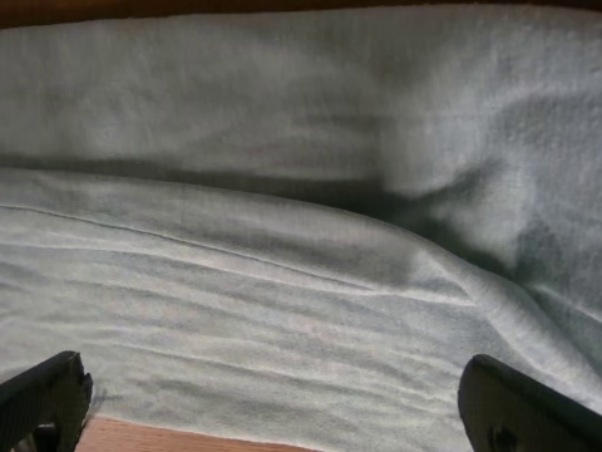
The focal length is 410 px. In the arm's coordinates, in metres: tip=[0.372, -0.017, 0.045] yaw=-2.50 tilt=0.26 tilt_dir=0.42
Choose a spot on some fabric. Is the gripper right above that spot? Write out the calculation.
Fabric: at (281, 207)
Spot straight below the gripper: (312, 268)
Gap right in the picture ~ -0.011 m
Gap up in the picture ~ 0.022 m
Picture right, in the arm's axes = (cos(yaw), sin(yaw)) = (cos(-2.50), sin(-2.50)) = (-0.801, -0.598)
Picture up, in the arm's axes = (-sin(yaw), cos(yaw)) = (0.598, -0.801)
Move = gap right * picture right + gap up * picture up = -0.011 * (-0.801, -0.598) + 0.022 * (0.598, -0.801) = (0.022, -0.011) m
Target = tip + move = (0.372, -0.017) + (0.022, -0.011) = (0.394, -0.028) m
Length of the move = sqrt(0.022**2 + (-0.011)**2) = 0.025 m
Lined up (within 0.02 m)? 0.025 >= 0.02, so no
